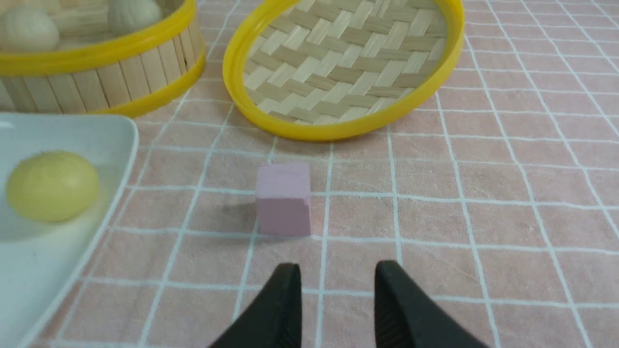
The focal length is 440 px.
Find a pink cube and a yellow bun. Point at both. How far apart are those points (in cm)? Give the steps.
Pink cube: at (282, 187), depth ≈ 27.6 cm
Yellow bun: at (52, 184), depth ≈ 27.6 cm
Offset across the image ≈ 14.4 cm
Depth offset = 27.6 - 27.6 = 0.0 cm
Distance = √(offset across the image² + depth offset²) = √(14.4² + 0.0²) = 14.4 cm
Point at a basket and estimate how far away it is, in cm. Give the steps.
Pixel: (346, 61)
Edges: (224, 70), (451, 70)
Span in pixels = 451 - 224 = 227 px
Actual span ≈ 21.1 cm
Distance from the camera = focal length · actual span / span in pixels = 440 · 21.1 / 227 = 40.9 cm
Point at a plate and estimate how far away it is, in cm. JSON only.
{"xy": [46, 250], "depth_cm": 28.1}
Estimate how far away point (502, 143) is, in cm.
36.5
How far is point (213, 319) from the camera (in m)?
0.249
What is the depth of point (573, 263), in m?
0.274
